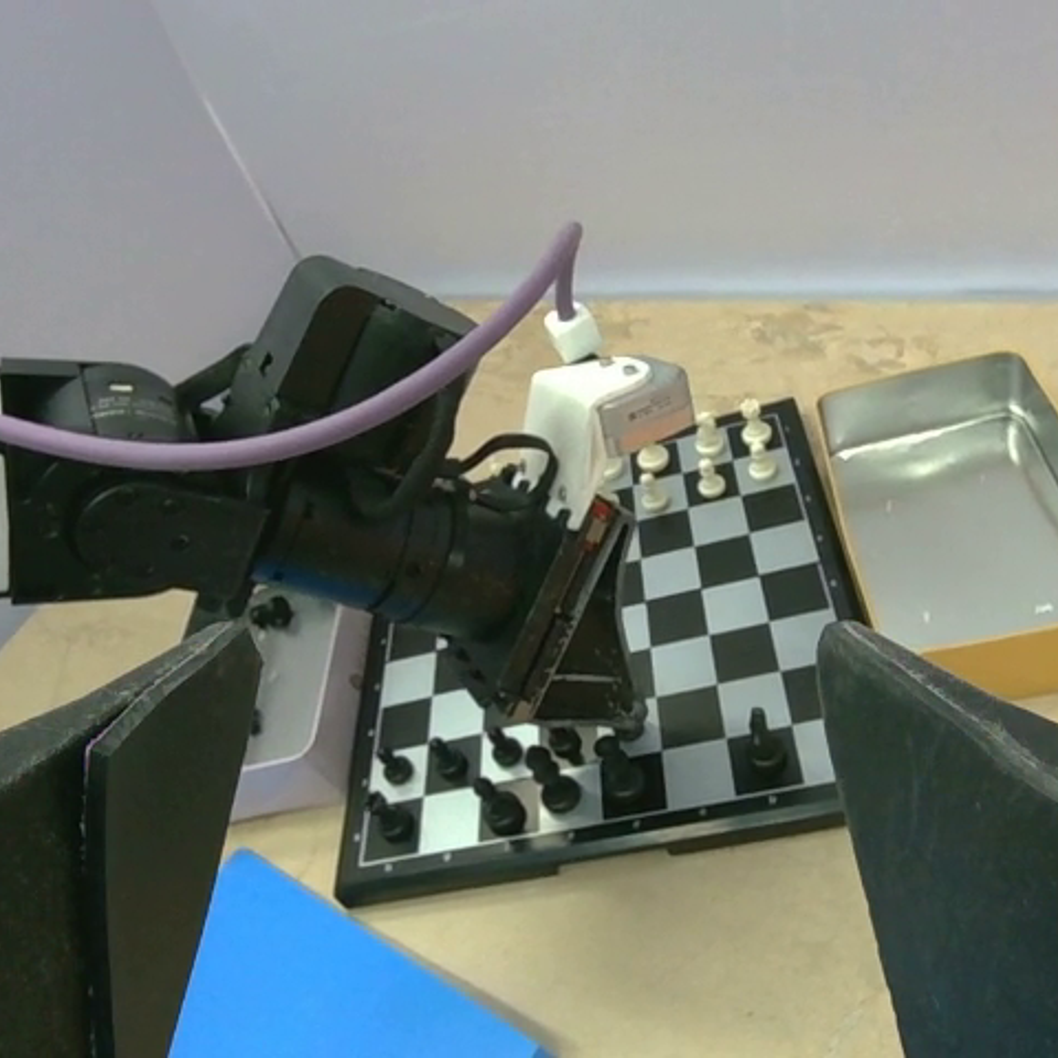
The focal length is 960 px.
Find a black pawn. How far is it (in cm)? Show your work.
Position in the image: (563, 792)
Edges: (525, 755), (572, 808)
Size in the image = √((572 − 525)² + (808 − 755)²) = 71 px
Real size ≈ 3.4 cm
Distance = focal length × real size ÷ size in the image = 960 × 3.4 ÷ 71 = 46.0 cm
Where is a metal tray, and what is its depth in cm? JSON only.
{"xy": [984, 527], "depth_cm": 50.5}
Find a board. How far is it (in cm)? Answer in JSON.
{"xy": [737, 583], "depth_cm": 51.8}
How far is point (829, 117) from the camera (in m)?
0.616
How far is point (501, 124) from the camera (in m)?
0.739
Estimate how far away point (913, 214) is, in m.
0.639
